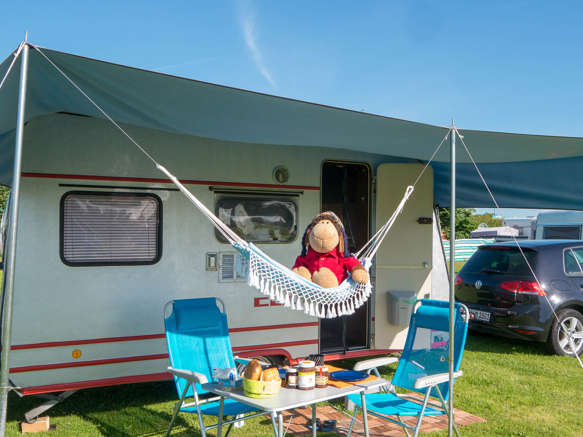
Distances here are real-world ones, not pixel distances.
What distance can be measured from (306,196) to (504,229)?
21.0m

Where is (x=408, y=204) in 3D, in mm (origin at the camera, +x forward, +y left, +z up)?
(5032, -1154, 140)

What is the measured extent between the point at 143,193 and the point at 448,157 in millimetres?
2564

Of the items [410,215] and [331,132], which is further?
[410,215]

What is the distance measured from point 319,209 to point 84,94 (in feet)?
8.45

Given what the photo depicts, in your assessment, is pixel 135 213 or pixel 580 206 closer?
pixel 135 213

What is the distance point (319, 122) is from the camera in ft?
10.9

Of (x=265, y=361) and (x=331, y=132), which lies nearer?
(x=331, y=132)

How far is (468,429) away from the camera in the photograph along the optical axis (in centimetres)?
373

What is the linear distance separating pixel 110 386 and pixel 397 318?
2.78m

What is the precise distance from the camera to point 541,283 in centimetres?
561

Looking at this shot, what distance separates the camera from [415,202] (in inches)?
199

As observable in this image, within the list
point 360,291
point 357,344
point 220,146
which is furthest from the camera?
point 357,344

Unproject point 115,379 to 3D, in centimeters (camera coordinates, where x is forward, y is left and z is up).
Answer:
(394, 133, -122)

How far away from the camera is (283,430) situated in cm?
366

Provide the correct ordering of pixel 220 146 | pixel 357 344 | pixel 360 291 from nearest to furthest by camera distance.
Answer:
pixel 360 291
pixel 220 146
pixel 357 344

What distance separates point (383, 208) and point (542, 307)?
2252mm

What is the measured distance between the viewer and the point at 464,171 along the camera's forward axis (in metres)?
5.55

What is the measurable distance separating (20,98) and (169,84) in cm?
75

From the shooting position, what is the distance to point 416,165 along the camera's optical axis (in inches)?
195

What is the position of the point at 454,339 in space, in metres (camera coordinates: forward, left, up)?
(3.37, -1.08, -0.80)

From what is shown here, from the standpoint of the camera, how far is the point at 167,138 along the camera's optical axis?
4.19m

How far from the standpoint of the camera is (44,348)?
375 cm
